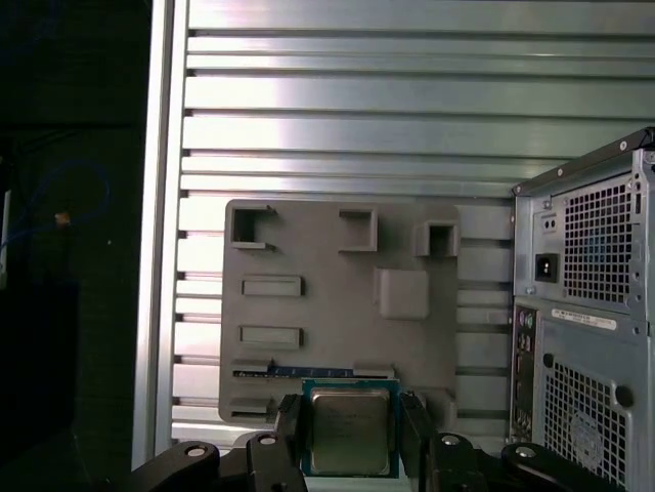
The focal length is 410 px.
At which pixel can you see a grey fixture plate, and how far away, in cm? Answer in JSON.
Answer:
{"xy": [338, 313], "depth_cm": 37.6}

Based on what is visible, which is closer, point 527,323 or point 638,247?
point 638,247

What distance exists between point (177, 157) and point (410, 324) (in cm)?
27.5

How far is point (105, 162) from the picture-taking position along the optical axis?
1271 mm

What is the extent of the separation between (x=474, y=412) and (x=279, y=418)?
30.4 centimetres

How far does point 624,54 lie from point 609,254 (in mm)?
248

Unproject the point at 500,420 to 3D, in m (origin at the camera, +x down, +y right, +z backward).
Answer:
(0.158, 0.161, -0.374)

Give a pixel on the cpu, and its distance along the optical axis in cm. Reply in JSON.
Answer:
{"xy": [351, 432], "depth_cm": 15.0}

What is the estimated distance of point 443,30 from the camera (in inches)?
15.27

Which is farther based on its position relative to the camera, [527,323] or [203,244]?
[203,244]

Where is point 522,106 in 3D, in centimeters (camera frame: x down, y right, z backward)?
(-13.8, 18.6, -38.3)

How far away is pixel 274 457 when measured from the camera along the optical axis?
99 millimetres

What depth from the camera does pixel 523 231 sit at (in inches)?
14.52

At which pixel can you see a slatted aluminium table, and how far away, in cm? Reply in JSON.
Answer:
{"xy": [357, 113], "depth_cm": 38.9}

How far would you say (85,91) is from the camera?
1.281 meters

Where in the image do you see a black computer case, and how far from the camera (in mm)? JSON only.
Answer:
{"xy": [583, 339], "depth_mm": 259}

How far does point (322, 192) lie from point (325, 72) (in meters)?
0.117

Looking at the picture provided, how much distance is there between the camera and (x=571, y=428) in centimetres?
27.0

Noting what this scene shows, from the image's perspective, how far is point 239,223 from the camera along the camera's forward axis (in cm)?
35.7

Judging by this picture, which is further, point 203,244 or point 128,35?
point 128,35

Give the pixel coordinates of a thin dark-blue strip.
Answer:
[307,372]

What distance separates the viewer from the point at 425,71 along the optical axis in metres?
0.388
